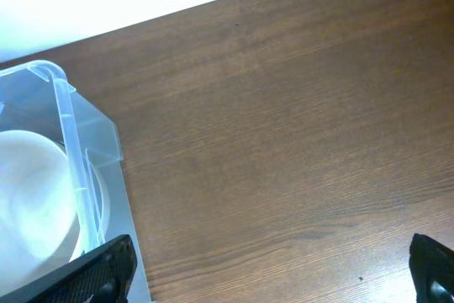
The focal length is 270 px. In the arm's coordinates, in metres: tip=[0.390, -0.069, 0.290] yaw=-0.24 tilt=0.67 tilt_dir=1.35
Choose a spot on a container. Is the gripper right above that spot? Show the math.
Container: pixel (44, 106)
Where the gripper would land: (269, 225)
Offset right in the picture ≈ -0.277 m
Offset up in the picture ≈ 0.140 m
Picture right, in the arm's axes = (cos(yaw), sin(yaw)) = (cos(-0.24), sin(-0.24)) = (0.971, -0.238)
Picture up, in the arm's axes = (-sin(yaw), cos(yaw)) = (0.238, 0.971)
Move = offset right * picture right + offset up * picture up = -0.277 * (0.971, -0.238) + 0.140 * (0.238, 0.971) = (-0.236, 0.202) m
Goal = tip + move = (0.390, -0.069) + (-0.236, 0.202) = (0.154, 0.133) m
Distance to move = sqrt((-0.236)^2 + 0.202^2) = 0.311 m
Lined up (within 0.02 m)? 0.311 >= 0.02, so no
